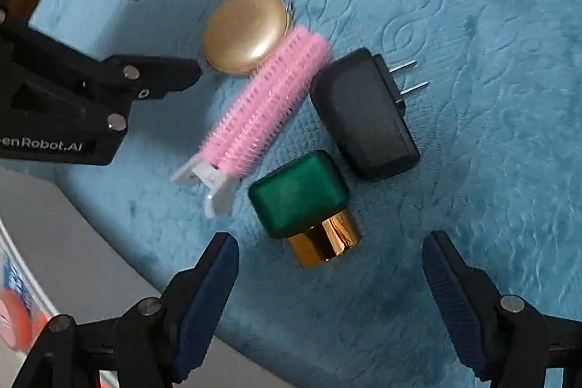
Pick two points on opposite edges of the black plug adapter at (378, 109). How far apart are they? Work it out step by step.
Actual size ≈ 5.8 cm
Edge pixels: (347, 55), (411, 167)
Apparent size = sqrt((411 - 347)^2 + (167 - 55)^2) = 129 px
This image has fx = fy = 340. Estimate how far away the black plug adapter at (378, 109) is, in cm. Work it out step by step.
Depth = focal length * actual size / apparent size = 340 * 5.8 / 129 = 15.3 cm
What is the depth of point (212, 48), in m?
0.173
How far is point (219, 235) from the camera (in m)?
0.107
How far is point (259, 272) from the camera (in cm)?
15.9
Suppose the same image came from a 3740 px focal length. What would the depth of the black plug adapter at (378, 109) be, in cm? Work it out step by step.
Depth = focal length * actual size / apparent size = 3740 * 5.8 / 129 = 168.2 cm
